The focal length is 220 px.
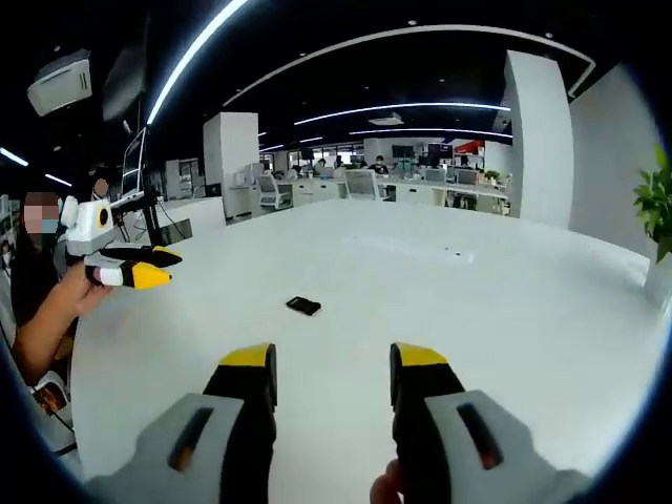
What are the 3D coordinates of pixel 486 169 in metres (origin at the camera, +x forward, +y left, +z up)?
(3.971, -3.410, 1.855)

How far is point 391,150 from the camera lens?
15.542 ft

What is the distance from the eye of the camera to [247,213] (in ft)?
15.221

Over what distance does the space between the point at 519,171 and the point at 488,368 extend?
9.161 feet

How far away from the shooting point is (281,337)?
0.218 metres

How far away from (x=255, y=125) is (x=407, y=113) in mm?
3705

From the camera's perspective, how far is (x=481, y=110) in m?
3.601

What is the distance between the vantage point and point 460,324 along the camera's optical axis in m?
0.213

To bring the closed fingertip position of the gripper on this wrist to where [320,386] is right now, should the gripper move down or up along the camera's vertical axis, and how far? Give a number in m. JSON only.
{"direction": "down", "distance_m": 0.058}

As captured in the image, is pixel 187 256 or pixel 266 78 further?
pixel 266 78

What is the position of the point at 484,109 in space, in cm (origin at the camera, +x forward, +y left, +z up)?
(344.0, -336.4, 322.9)

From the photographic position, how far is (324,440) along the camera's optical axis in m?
0.111

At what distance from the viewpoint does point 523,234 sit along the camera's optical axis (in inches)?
19.66

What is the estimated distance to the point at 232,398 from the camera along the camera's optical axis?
60mm

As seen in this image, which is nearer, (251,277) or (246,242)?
(251,277)

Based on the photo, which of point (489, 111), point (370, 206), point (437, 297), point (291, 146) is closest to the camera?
point (437, 297)

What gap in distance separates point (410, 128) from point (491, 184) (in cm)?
239.8

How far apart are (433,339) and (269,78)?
4247 millimetres

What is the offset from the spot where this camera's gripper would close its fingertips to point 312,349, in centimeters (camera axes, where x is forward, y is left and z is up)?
(7.4, 3.6, -4.2)

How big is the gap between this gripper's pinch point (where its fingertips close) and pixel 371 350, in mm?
83

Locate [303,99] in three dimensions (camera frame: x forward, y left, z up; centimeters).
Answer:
(396.6, 73.5, 330.6)

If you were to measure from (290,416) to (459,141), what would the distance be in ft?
19.054

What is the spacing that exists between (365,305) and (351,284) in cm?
5.8

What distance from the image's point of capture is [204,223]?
6.123ft

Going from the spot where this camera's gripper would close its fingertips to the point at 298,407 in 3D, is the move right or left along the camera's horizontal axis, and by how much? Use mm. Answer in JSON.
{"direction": "left", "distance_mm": 42}

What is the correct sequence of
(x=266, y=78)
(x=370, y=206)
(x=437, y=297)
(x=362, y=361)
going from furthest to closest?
(x=266, y=78) → (x=370, y=206) → (x=437, y=297) → (x=362, y=361)

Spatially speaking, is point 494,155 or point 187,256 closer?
point 187,256
